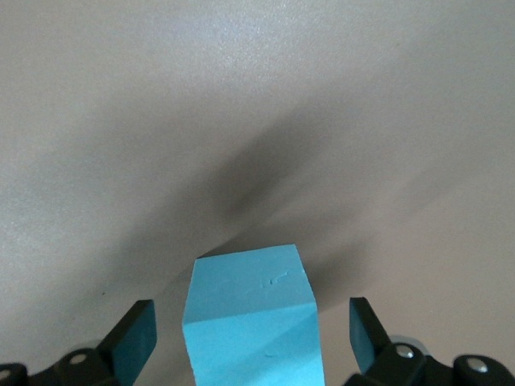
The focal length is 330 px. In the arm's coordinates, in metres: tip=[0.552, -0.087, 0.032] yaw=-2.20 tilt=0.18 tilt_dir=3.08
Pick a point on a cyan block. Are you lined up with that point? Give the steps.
Cyan block: pixel (251, 319)
Spot straight below the gripper: (253, 302)
Error right in the picture: about -0.002 m
Error up in the picture: about 0.002 m
Picture right, in the arm's axes = (cos(yaw), sin(yaw)) = (cos(-2.20), sin(-2.20)) = (-0.589, -0.808)
Picture up, in the arm's axes = (-sin(yaw), cos(yaw)) = (0.808, -0.589)
Move = error right * picture right + error up * picture up = -0.002 * (-0.589, -0.808) + 0.002 * (0.808, -0.589) = (0.003, 0.000) m
New position = tip + move = (0.552, -0.087) + (0.003, 0.000) = (0.555, -0.087) m
Distance to move = sqrt(0.003^2 + 0.000^2) = 0.003 m
Lined up (within 0.02 m)? 0.003 < 0.02, so yes
